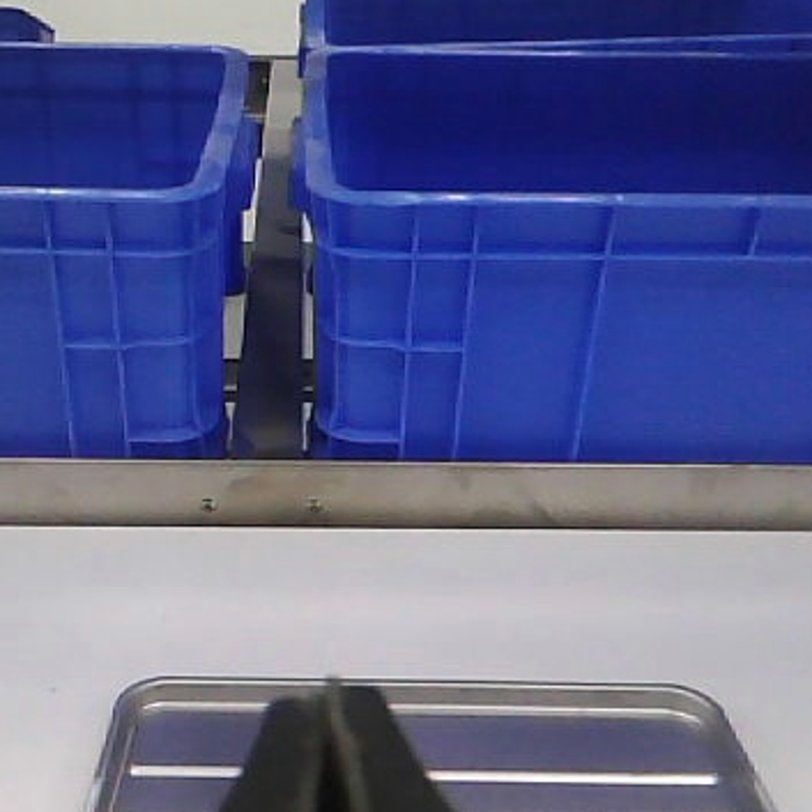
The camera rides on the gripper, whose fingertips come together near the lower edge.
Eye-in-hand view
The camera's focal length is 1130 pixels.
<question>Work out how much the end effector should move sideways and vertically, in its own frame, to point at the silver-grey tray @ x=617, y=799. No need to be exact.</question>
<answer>Right: 11 centimeters / down: 18 centimeters.</answer>
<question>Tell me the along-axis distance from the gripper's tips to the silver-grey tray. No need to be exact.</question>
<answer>24 centimeters.</answer>
